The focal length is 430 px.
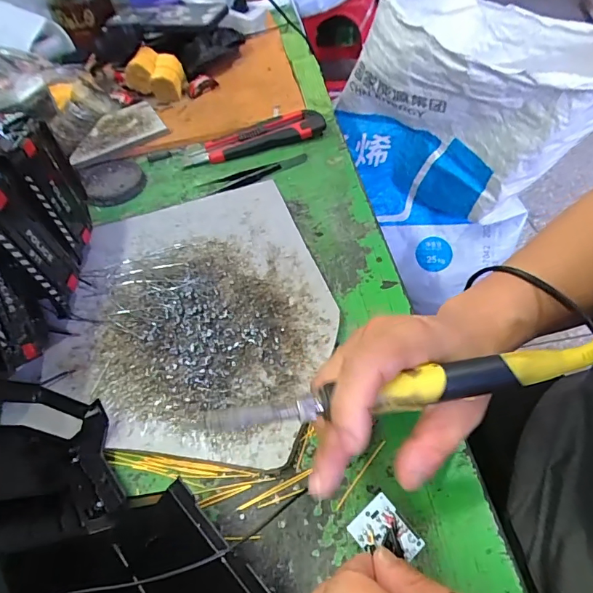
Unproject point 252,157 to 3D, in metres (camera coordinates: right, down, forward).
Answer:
(-0.050, -0.158, 0.491)

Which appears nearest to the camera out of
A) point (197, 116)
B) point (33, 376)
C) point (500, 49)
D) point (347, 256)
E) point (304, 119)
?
point (33, 376)

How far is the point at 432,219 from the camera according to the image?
0.968 m

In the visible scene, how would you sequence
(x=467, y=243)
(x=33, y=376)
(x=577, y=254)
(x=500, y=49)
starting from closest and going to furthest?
(x=577, y=254) → (x=33, y=376) → (x=500, y=49) → (x=467, y=243)

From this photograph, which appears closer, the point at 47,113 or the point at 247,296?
the point at 247,296

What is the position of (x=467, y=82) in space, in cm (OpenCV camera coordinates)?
(24.4, -30.5, 61.6)

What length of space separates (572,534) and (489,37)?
0.864 m

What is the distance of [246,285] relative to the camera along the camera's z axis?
1.196 feet

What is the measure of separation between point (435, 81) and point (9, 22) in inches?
25.21

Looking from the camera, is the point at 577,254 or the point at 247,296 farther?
the point at 247,296

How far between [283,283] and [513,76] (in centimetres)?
46.5

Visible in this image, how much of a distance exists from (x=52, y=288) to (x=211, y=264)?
12.5cm

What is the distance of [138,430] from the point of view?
29.3 centimetres

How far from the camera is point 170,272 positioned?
1.257 ft

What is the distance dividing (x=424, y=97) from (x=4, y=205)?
623mm

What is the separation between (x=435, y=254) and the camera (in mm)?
971

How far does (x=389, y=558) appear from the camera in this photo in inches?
7.65

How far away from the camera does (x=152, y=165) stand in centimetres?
51.0

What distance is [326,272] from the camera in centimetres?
38.2

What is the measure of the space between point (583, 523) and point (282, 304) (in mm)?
246

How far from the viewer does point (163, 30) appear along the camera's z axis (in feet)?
2.037

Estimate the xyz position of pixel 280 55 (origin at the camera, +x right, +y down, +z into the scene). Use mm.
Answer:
(-23, -360, 646)

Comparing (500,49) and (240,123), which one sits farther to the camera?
(500,49)
